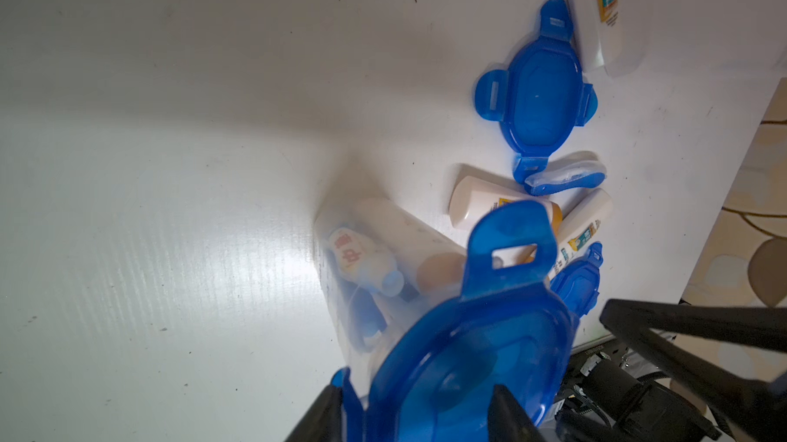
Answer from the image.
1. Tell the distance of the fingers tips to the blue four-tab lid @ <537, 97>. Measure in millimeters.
around 226 millimeters
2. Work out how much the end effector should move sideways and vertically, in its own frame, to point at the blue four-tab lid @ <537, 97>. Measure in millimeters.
97 millimeters to the right, 75 millimeters up
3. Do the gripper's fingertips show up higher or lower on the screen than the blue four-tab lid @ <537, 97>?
lower
